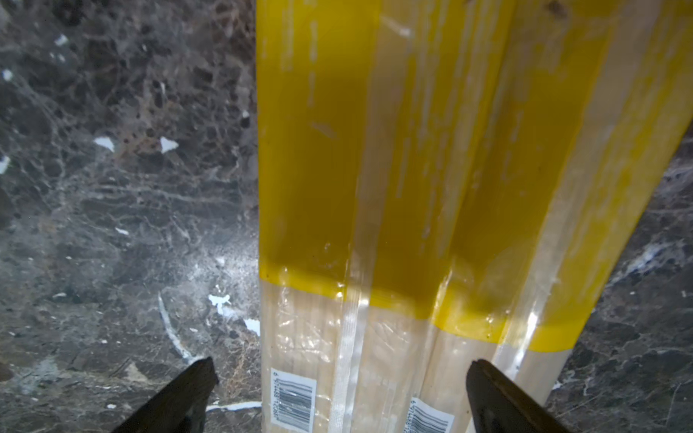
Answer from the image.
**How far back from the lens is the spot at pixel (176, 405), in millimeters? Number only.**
70

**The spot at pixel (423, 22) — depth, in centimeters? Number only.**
7.6

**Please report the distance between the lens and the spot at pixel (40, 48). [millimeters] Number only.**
101

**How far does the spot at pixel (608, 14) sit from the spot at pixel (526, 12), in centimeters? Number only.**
2.3

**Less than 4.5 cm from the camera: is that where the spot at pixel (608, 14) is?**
No

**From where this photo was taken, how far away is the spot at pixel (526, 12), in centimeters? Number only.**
8.4

